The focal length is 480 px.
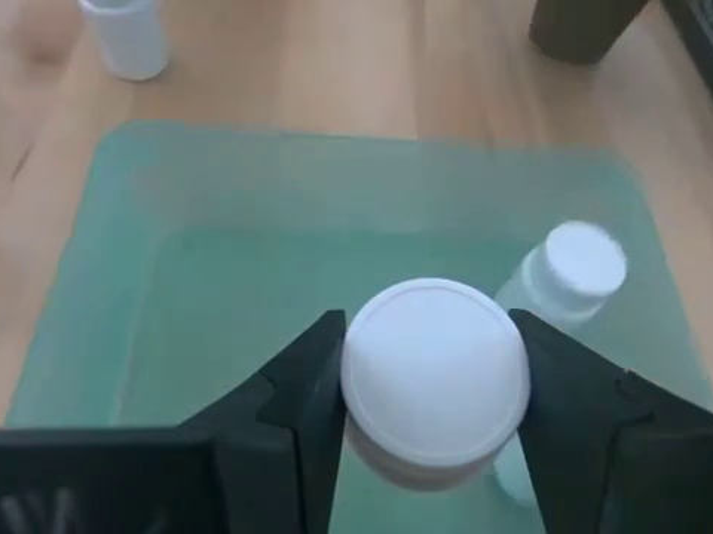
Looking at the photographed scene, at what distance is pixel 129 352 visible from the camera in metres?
0.236

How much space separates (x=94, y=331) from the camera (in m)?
0.209

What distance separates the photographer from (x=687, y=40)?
400 millimetres

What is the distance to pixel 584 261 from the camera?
0.199 meters

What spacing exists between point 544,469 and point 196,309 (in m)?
0.205

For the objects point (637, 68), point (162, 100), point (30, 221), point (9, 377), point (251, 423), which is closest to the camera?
point (251, 423)

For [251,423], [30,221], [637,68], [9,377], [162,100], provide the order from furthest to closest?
[637,68] > [162,100] > [30,221] > [9,377] > [251,423]

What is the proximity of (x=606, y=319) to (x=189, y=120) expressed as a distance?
0.908ft

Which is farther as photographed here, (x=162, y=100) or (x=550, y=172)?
(x=162, y=100)

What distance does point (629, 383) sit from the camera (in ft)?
0.236

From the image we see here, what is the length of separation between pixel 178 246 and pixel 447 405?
21.7cm

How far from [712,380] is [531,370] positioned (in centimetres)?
23.7

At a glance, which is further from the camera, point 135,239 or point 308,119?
point 308,119

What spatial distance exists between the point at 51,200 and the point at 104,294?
9.7 cm

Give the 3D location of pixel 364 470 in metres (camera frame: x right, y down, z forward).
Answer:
(0.004, 0.092, 0.217)

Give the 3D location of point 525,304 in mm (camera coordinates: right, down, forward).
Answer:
(78, 17, 221)

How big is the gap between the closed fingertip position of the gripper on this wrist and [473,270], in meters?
0.174

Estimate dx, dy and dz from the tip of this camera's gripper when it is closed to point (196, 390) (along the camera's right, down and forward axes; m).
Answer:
(-0.089, 0.039, 0.121)

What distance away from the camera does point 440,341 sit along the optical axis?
0.295 ft

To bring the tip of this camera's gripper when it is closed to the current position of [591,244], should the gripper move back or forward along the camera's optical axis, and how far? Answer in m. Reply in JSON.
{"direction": "forward", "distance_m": 0.095}

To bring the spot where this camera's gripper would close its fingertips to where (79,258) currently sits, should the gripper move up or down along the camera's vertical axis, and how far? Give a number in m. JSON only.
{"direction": "up", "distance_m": 0.022}

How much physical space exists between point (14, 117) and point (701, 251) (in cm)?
43.5

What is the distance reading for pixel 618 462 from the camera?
5.9 centimetres

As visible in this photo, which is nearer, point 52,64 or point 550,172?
point 550,172

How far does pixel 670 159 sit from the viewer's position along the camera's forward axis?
0.333 metres

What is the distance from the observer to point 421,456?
0.081 metres

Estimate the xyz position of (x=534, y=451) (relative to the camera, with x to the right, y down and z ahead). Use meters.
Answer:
(0.031, 0.032, 0.082)
